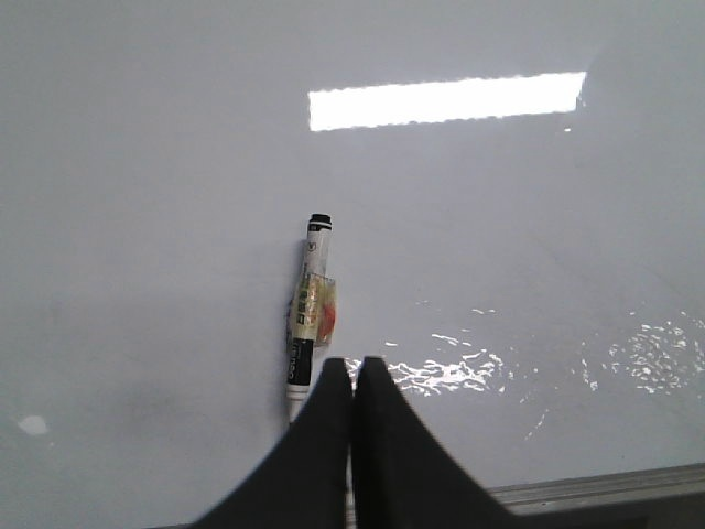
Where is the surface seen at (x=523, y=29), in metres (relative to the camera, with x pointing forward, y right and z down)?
(0.421, 0.131, -0.164)

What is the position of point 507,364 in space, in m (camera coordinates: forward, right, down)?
(0.370, 0.105, 0.083)

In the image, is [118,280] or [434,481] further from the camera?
[118,280]

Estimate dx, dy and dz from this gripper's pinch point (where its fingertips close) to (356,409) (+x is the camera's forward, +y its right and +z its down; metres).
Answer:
(-0.023, 0.001, -0.005)

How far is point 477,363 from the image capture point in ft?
1.208

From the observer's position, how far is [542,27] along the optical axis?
423 millimetres

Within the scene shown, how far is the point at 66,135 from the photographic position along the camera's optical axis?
367 millimetres

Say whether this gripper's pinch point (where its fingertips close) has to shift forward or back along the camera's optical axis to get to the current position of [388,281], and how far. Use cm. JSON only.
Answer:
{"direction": "forward", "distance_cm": 25.6}

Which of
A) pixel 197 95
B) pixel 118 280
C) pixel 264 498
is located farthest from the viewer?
pixel 197 95

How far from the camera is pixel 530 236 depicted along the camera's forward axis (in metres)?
0.390

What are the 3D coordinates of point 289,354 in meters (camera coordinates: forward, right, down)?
(0.354, -0.042, 0.073)

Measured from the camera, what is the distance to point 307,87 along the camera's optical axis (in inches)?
15.48

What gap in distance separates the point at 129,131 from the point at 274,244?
0.411 feet

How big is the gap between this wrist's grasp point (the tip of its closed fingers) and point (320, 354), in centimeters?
24.5

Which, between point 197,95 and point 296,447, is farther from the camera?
point 197,95

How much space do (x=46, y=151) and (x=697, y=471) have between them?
0.486 meters

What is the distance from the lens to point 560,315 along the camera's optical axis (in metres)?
0.381

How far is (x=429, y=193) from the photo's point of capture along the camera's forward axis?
388mm

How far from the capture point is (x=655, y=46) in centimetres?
43.1

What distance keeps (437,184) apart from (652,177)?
0.164m

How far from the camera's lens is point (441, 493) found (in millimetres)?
68

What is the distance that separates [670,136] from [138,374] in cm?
41.6

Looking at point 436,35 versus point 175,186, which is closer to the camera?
point 175,186

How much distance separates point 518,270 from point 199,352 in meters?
0.223

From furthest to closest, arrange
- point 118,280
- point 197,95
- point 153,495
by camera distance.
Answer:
point 197,95 → point 118,280 → point 153,495

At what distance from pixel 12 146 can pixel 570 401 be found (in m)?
0.408

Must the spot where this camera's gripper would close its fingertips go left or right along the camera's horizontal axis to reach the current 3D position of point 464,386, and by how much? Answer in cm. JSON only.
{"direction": "right", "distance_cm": 7.5}
